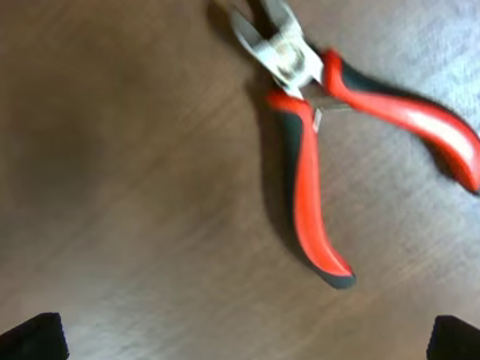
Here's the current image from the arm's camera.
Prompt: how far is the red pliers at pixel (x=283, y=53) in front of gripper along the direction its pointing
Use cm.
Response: ~4.3 centimetres

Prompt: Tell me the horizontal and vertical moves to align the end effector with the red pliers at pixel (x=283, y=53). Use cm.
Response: 1.2 centimetres right and 6.3 centimetres up

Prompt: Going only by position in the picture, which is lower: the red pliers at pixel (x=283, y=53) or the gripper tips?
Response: the gripper tips

